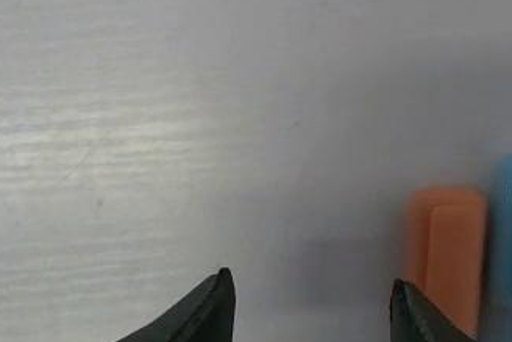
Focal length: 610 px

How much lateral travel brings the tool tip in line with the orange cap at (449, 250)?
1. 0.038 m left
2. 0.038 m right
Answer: 2.
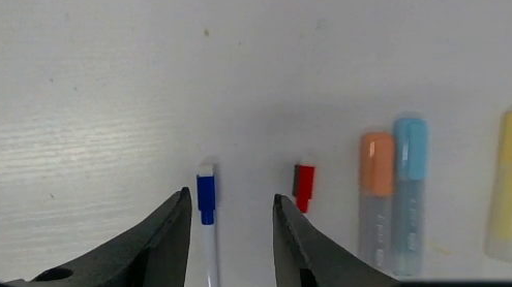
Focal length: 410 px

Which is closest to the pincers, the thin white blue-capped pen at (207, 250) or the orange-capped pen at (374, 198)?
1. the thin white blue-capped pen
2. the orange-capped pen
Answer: 1.
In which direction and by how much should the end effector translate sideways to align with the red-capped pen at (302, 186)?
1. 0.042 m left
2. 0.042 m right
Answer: 2.
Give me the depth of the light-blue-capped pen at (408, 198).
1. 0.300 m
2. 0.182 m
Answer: 1.
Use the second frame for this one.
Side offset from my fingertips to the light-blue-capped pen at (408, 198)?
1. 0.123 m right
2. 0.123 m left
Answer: 1.
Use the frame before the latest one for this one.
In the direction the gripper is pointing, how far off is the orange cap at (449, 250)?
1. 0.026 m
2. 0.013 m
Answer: 1.
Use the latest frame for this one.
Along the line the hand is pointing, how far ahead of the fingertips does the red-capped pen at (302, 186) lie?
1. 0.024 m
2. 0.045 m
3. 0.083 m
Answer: 3.
